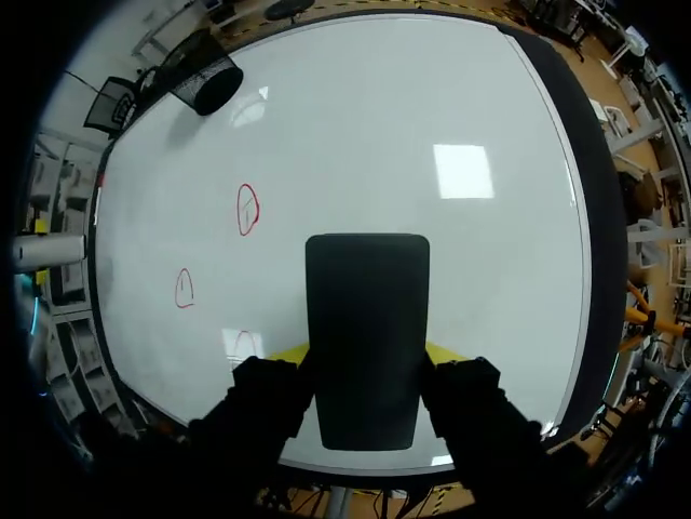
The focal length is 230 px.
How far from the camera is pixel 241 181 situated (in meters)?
0.19

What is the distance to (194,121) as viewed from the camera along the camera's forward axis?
0.20m

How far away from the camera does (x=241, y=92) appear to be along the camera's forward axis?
19.1 centimetres

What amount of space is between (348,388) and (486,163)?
0.20m

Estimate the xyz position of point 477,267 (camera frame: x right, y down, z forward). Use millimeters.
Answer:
(94, 6, 166)

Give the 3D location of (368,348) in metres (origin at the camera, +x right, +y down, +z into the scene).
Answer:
(0.003, 0.035, 0.086)

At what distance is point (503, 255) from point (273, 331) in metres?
0.21

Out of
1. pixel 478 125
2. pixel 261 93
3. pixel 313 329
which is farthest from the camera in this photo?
pixel 261 93

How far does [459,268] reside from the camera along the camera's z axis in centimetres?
16.8

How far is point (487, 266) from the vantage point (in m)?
0.17

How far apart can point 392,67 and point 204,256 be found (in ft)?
0.91

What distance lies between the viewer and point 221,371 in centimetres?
19.6

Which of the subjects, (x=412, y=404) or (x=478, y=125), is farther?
(x=478, y=125)

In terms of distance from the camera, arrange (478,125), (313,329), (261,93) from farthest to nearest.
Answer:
(261,93)
(478,125)
(313,329)

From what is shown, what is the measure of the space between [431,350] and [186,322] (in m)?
0.26

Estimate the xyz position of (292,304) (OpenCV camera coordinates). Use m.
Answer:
(-0.058, 0.037, 0.184)

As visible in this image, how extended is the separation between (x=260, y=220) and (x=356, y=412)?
16.8cm

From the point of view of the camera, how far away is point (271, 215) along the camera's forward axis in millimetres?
185

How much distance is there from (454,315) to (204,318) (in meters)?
0.24

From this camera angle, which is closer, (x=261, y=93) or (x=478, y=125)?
(x=478, y=125)

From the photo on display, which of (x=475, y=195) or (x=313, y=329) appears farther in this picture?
(x=475, y=195)

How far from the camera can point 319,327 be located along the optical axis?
0.285 feet

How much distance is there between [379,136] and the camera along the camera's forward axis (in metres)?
0.17
